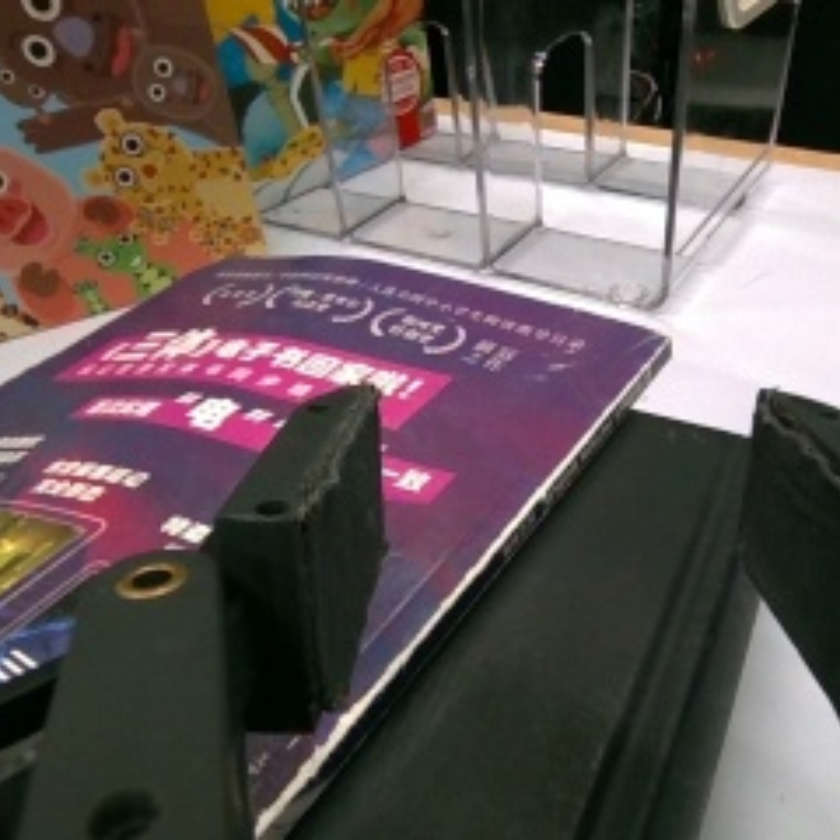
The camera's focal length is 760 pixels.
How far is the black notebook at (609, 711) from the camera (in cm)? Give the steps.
Actual span ≈ 5.3 cm
Edge pixels: (476, 603), (709, 793)
Span in the image = √((709 − 476)² + (793 − 603)²) = 301 px
Distance = focal length × actual span / span in the image = 760 × 5.3 / 301 = 13.4 cm
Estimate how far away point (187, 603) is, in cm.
6.5
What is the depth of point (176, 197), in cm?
32.7
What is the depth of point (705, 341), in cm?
28.0
